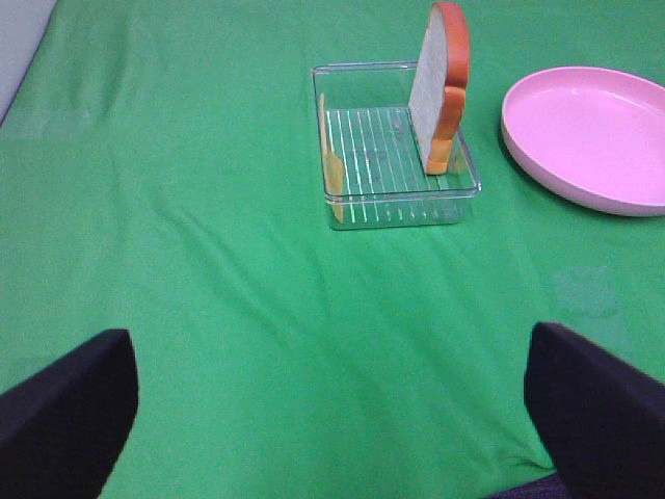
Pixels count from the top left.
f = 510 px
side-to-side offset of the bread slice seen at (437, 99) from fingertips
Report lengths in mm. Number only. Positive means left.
-99
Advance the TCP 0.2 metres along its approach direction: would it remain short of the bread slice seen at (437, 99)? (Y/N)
Y.
